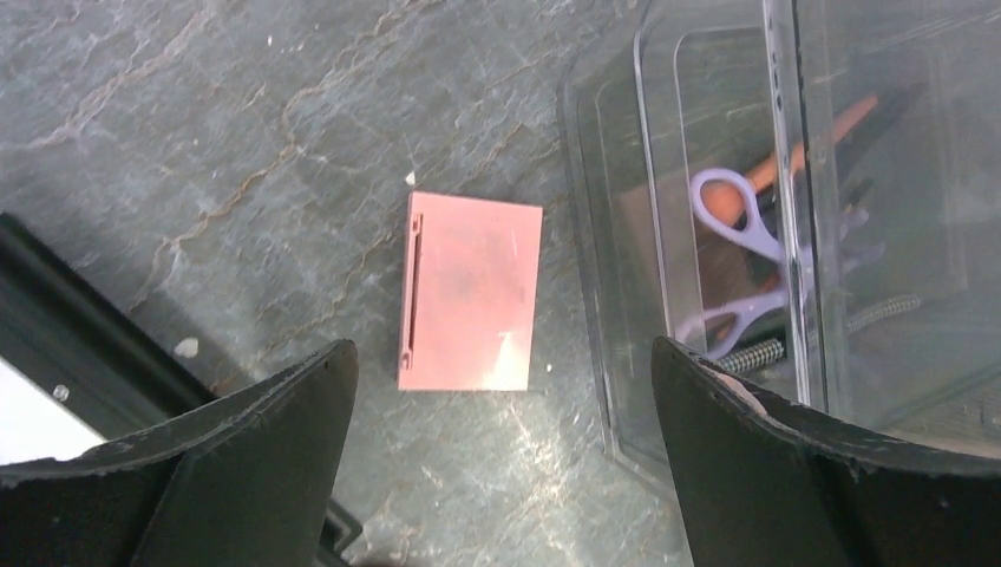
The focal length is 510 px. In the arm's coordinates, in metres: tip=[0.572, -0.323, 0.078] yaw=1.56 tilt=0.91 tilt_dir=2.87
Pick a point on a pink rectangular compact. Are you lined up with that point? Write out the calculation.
Pink rectangular compact: at (470, 272)
Where the gripper would land, going straight down: (463, 332)
Gap right in the image ≈ 0.002 m
Gap up in the image ≈ 0.022 m
Image right, in the arm's axes = (cos(yaw), sin(yaw)) = (cos(1.56), sin(1.56)) = (0.011, 1.000)
Image up, in the arm's axes = (-sin(yaw), cos(yaw)) = (-1.000, 0.011)
Move = gap right × image right + gap up × image up = 0.002 × (0.011, 1.000) + 0.022 × (-1.000, 0.011) = (-0.022, 0.002) m
Goal = tip + move = (0.572, -0.323) + (-0.022, 0.002) = (0.550, -0.321) m
Distance to move = √((-0.022)² + 0.002²) = 0.022 m
Lined up (within 0.02 m)? 0.022 ≥ 0.02, so no
